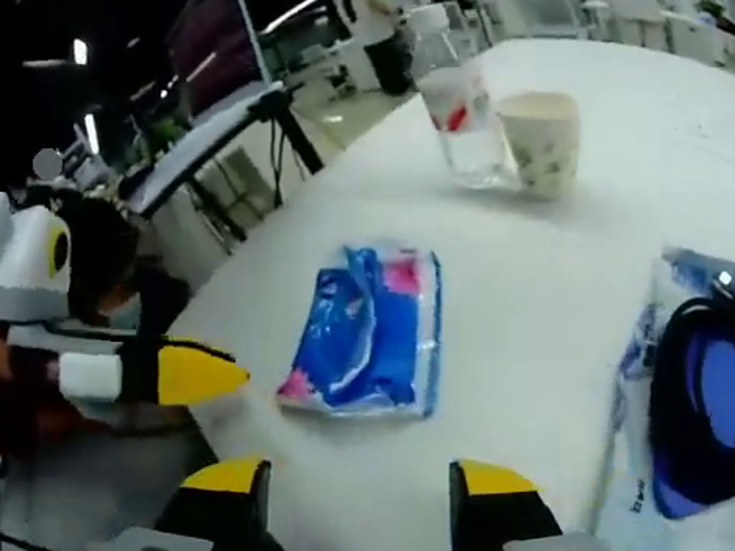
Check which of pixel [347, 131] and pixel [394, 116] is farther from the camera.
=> pixel [347, 131]
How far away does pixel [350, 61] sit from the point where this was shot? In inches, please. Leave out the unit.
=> 125
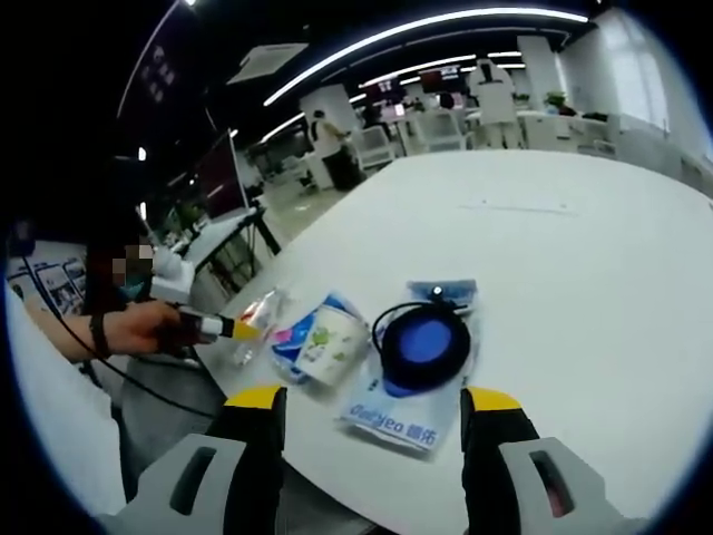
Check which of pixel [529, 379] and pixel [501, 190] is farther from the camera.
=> pixel [501, 190]
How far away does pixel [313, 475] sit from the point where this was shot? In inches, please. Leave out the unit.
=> 7
